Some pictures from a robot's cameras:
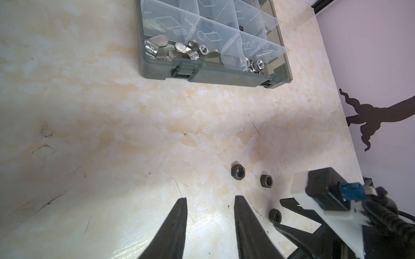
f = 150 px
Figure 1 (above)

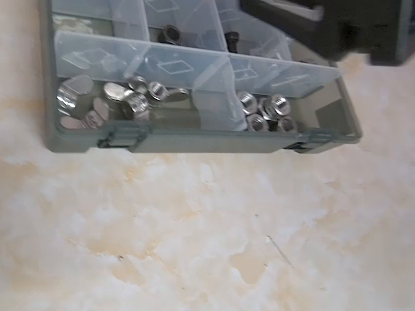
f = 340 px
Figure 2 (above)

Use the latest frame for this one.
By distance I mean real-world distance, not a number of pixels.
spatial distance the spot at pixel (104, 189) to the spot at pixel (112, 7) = 154 mm.
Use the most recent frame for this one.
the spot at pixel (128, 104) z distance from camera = 273 mm.
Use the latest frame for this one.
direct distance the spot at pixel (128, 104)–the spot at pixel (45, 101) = 68 mm.
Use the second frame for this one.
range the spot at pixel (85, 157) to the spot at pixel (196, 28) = 158 mm.
